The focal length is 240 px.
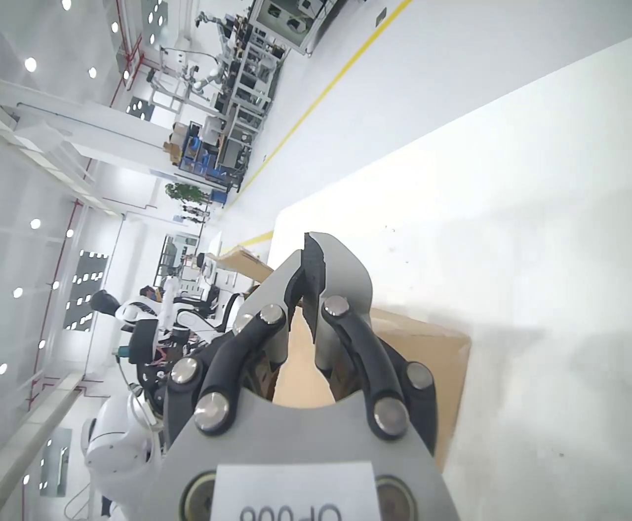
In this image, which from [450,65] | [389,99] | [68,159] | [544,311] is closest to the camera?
[544,311]

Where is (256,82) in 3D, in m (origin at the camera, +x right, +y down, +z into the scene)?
(-0.989, -3.365, 4.644)

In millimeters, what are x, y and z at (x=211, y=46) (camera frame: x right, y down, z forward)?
(-2020, -4400, 4862)

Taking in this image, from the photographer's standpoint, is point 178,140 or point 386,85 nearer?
point 386,85

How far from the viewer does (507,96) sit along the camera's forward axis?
265 mm

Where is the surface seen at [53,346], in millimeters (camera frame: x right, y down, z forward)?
(-6388, 2460, 5556)

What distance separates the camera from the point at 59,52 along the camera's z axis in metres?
3.551

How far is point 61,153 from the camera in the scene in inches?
178.38

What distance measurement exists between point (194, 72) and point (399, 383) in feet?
20.853

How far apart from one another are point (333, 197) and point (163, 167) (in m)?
5.962

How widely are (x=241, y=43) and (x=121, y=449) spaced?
5.947 metres

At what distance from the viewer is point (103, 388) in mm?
5718

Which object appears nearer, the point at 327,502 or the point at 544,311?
the point at 327,502

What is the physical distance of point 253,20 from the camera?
2.841 metres

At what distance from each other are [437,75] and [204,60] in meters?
5.674

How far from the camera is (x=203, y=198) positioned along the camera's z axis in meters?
6.184

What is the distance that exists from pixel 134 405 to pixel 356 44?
9.202 feet

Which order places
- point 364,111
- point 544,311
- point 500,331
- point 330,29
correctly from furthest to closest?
point 330,29, point 364,111, point 500,331, point 544,311

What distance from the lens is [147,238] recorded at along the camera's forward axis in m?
6.702

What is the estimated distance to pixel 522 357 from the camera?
0.209 meters

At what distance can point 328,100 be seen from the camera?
2338 millimetres

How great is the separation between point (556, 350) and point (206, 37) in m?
6.922

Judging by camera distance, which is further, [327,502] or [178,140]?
[178,140]
